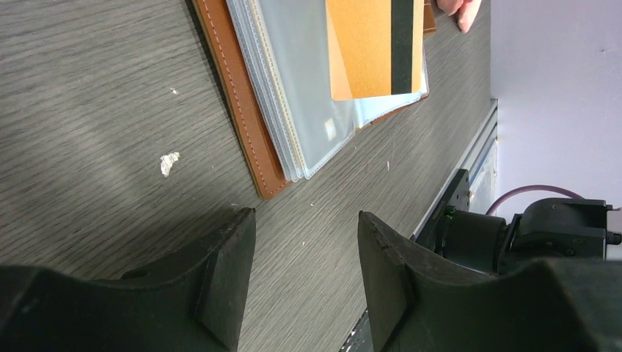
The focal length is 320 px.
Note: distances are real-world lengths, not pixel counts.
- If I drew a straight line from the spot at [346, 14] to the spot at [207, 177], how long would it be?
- Roughly 10.8 centimeters in a straight line.
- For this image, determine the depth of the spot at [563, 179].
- Estimated at 55.7 centimeters.
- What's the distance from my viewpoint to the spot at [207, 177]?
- Depth: 13.6 centimeters.
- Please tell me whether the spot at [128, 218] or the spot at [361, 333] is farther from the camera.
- The spot at [361, 333].
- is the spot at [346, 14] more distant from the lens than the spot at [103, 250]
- Yes
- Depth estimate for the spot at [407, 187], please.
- Roughly 30.1 centimeters.
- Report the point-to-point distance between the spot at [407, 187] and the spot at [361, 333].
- Close to 13.6 centimeters.
